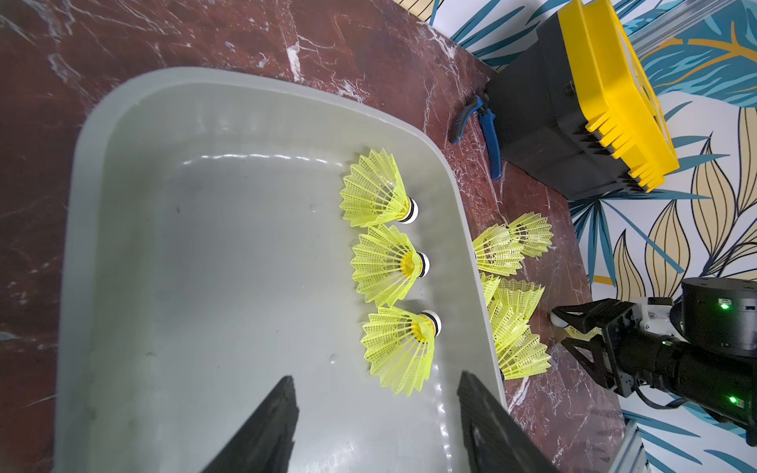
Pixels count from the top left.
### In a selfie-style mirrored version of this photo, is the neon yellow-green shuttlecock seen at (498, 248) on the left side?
yes

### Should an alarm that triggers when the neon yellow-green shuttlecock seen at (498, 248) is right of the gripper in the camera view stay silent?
no

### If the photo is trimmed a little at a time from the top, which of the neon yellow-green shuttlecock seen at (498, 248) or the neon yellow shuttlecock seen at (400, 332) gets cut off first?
the neon yellow-green shuttlecock

